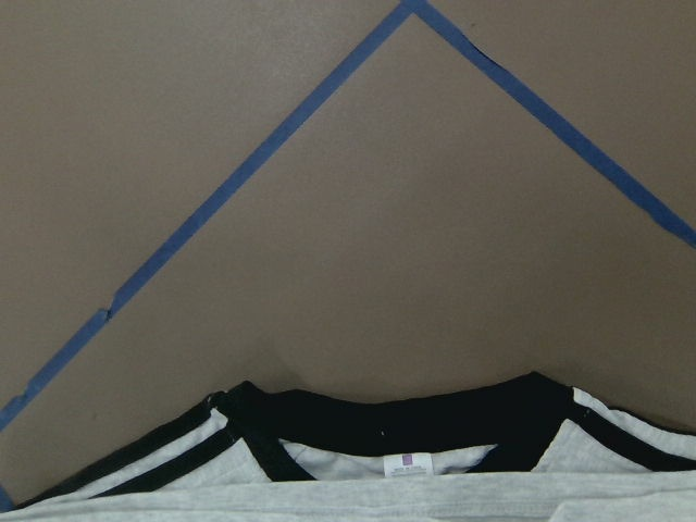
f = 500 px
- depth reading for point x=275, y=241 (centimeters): 30
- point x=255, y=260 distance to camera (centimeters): 30
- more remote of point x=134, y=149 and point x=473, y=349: point x=134, y=149
